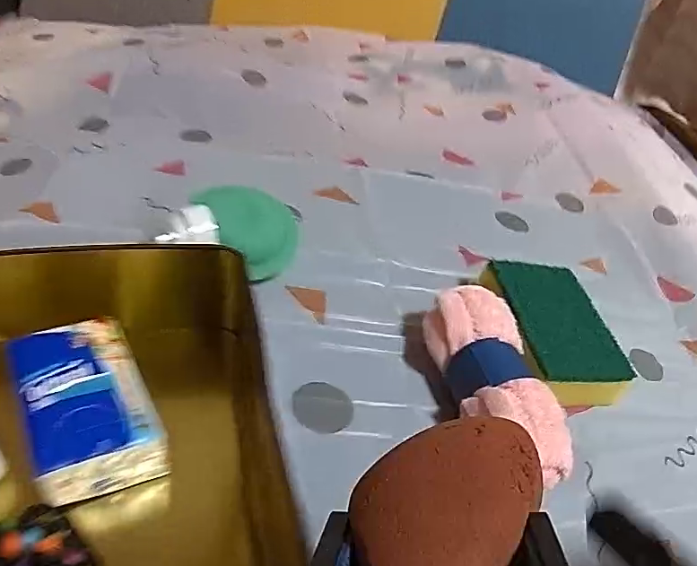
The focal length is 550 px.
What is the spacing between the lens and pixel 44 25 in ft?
2.154

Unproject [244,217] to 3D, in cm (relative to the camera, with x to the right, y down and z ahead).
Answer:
(-6.0, -3.8, 31.0)

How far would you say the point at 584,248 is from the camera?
45.3cm

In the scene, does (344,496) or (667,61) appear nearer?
(344,496)

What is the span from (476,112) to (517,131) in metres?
0.065

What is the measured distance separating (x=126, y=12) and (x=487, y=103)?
62.9cm

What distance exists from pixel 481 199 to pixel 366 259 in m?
0.165

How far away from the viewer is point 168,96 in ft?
1.683

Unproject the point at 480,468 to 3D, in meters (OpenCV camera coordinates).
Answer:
(0.028, 0.039, 0.110)

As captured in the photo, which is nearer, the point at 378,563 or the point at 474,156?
the point at 378,563

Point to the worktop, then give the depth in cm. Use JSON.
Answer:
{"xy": [449, 157], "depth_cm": 55.6}

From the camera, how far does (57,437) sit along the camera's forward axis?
177 mm

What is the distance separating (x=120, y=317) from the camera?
9.99 inches

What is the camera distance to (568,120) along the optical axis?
0.607 meters

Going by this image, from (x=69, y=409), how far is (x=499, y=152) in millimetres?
496

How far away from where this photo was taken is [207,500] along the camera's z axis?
20.1cm

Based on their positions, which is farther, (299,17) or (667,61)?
(667,61)

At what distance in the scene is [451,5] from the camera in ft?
2.807
